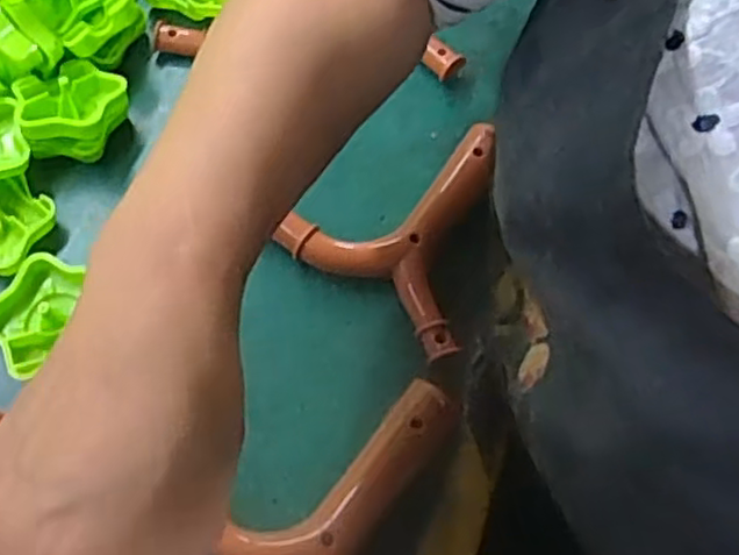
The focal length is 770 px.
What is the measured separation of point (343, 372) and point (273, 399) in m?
0.04

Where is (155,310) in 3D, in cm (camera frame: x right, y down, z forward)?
(-6.3, 0.9, 22.1)

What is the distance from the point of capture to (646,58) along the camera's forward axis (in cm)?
23.4

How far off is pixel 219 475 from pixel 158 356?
37 millimetres

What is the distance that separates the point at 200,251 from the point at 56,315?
0.742 feet

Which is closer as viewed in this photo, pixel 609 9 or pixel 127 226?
pixel 127 226

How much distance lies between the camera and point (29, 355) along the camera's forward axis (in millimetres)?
408

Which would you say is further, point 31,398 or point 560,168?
point 560,168

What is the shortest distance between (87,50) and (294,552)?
31.6 centimetres

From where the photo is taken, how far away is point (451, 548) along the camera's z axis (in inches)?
16.07

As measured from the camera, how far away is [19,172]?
441 mm

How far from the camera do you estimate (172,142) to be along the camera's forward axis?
0.25 m

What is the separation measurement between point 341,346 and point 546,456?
14.3cm

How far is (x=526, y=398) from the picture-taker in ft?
1.12

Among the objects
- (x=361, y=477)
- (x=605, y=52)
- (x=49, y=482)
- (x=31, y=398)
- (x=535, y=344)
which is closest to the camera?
(x=49, y=482)

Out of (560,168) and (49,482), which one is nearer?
(49,482)

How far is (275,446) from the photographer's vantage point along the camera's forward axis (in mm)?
422

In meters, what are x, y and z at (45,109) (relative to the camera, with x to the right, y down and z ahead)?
(-0.203, -0.104, 0.452)

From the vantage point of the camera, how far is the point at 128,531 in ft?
0.65

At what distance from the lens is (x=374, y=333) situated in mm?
443

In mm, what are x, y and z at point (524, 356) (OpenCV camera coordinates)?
(65, 32, 355)

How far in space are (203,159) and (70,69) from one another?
0.28m

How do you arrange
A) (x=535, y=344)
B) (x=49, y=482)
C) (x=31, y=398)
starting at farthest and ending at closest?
(x=535, y=344)
(x=31, y=398)
(x=49, y=482)
